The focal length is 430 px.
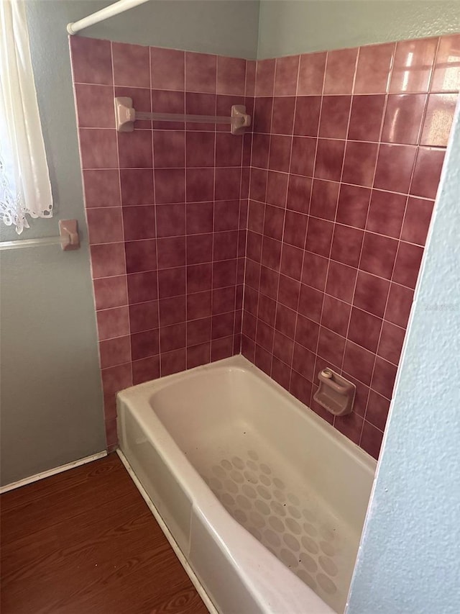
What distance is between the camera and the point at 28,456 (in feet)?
6.34

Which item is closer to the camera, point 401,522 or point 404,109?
point 401,522

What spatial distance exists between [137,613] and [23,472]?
0.83 meters

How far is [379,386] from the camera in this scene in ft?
5.34

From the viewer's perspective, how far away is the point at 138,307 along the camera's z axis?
1.98 metres

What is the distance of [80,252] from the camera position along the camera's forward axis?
1.76m

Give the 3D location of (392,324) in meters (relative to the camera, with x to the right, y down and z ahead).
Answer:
(0.58, 0.06, 1.53)

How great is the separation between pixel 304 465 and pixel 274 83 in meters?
1.68

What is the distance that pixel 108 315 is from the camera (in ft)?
6.31

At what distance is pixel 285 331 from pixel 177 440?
2.48 ft

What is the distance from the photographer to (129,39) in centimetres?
160

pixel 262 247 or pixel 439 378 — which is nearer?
pixel 439 378

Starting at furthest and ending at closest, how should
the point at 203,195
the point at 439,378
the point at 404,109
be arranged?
the point at 203,195 → the point at 404,109 → the point at 439,378

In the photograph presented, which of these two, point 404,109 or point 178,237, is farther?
point 178,237

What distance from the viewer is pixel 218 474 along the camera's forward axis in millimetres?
1960

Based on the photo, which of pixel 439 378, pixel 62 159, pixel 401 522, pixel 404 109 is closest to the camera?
pixel 439 378

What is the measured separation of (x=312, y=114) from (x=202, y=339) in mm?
1179

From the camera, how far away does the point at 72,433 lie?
6.63 ft

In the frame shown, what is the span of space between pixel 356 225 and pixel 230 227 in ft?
2.30

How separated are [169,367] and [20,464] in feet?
2.60

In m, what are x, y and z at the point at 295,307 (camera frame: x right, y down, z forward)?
(0.30, 0.00, 1.97)

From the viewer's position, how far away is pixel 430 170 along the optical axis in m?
1.33

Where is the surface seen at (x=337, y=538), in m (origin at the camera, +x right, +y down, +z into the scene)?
(0.42, 0.91, 1.68)
